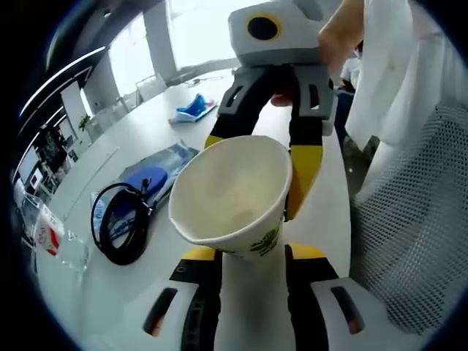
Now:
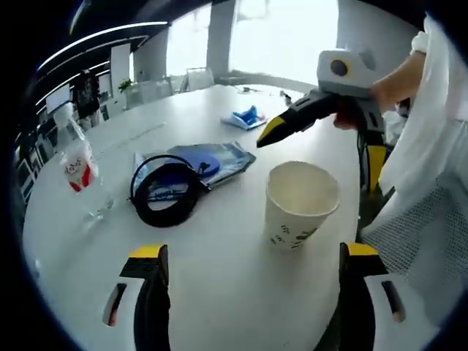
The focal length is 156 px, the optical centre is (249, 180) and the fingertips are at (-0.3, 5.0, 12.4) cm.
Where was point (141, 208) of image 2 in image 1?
[107, 250]
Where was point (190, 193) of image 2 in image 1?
[138, 220]
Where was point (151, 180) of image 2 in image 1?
[108, 217]
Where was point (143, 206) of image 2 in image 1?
[108, 247]
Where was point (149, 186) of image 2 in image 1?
[108, 224]
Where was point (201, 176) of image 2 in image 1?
[145, 196]
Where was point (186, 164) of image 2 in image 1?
[127, 188]
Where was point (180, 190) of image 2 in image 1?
[133, 218]
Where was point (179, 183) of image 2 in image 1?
[131, 210]
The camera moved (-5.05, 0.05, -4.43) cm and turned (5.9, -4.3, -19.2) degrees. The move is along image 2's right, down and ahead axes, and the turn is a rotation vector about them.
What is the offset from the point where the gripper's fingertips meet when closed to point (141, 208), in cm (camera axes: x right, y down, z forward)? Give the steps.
Same point in image 1: (107, 250)
Lens distortion: too large to triangulate
Depth by eye ≈ 17.4 cm
Right of the camera ≈ -14.9 cm
Down from the camera ≈ 3.8 cm
From the fingertips = (right, down, depth) − fingertips = (-14.9, 3.8, 17.4) − (-0.3, 5.0, 12.4) = (-14.6, -1.2, 5.0) cm
If I closed now, would that point be between the fingertips? no
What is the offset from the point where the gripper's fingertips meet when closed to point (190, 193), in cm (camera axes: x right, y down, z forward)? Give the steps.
Same point in image 1: (138, 220)
Lens distortion: too large to triangulate
Depth by eye ≈ 19.4 cm
Right of the camera ≈ -7.8 cm
Down from the camera ≈ 1.7 cm
From the fingertips = (right, down, depth) − fingertips = (-7.8, 1.7, 19.4) − (-0.3, 5.0, 12.4) = (-7.5, -3.3, 7.0) cm
If I closed now, would that point be between the fingertips? no
